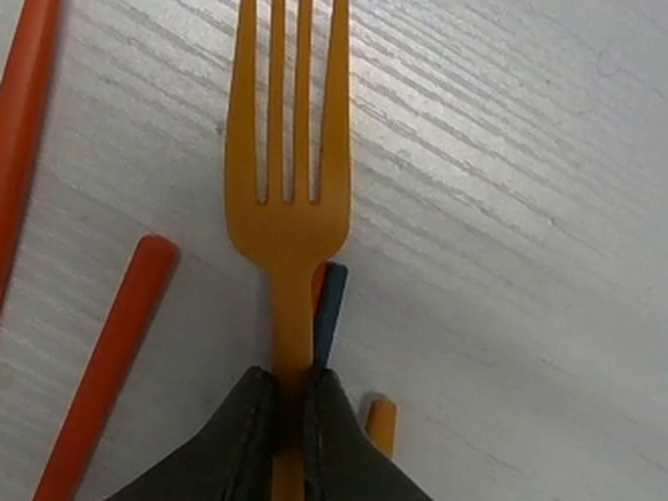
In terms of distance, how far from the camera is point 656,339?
6.18 inches

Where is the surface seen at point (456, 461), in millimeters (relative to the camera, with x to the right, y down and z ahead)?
(25, 43, 157)

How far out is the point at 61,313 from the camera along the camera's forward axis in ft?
0.478

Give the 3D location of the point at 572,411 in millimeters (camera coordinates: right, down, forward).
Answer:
(48, 33, 157)

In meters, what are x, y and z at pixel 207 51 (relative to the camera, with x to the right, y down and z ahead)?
(-0.023, -0.035, 0.142)

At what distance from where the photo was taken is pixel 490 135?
0.488 ft

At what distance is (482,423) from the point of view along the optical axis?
6.14 inches

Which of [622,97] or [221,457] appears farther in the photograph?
[622,97]

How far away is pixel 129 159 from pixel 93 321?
0.031 metres

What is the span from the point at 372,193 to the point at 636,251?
0.176 ft

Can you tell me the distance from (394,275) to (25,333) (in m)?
0.070

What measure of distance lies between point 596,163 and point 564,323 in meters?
0.032

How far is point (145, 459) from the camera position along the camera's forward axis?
151 millimetres

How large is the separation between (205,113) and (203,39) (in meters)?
0.013

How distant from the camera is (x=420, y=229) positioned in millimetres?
150

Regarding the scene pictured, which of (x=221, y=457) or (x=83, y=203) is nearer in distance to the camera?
(x=221, y=457)

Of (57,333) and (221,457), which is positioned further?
(57,333)

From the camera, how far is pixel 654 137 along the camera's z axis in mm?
152

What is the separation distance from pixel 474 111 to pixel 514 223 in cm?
2.3

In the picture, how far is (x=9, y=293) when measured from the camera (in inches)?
5.69

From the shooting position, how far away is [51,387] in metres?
0.147
